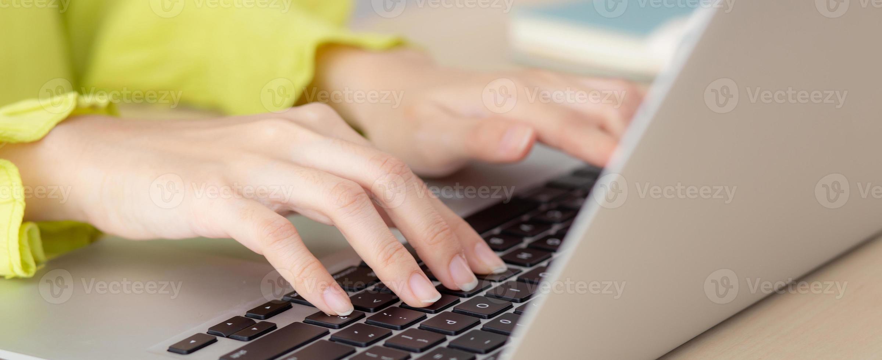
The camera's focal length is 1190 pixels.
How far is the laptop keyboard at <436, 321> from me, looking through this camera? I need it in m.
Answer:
The laptop keyboard at <436, 321> sits about 0.414 m away.
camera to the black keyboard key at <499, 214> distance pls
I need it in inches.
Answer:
It's about 21.0 in away.
